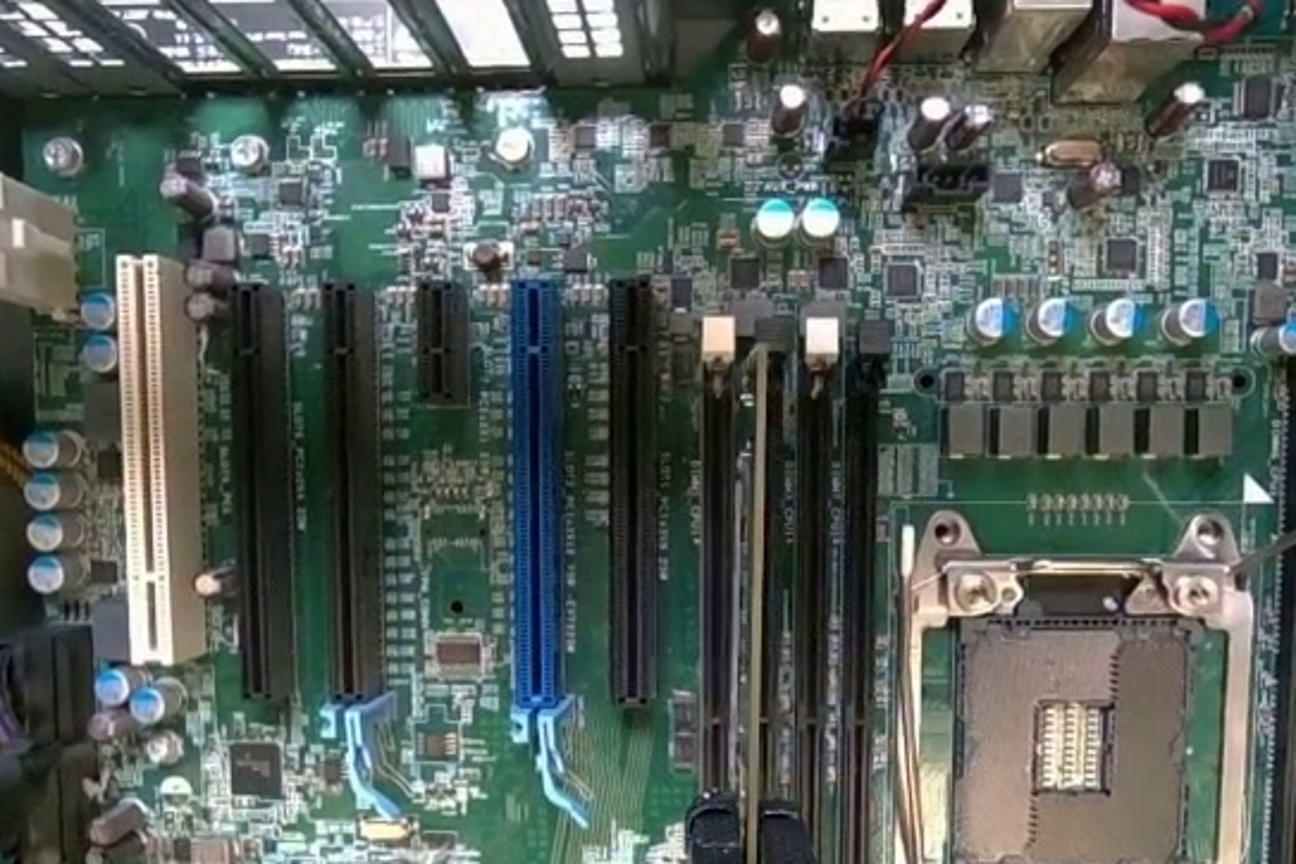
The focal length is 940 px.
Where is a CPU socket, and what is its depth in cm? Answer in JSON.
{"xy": [1072, 731], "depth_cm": 20.4}
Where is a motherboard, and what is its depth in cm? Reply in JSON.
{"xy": [449, 492], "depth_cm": 20.8}
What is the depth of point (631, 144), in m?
0.20
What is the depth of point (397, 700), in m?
0.21
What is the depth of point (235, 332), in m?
0.20
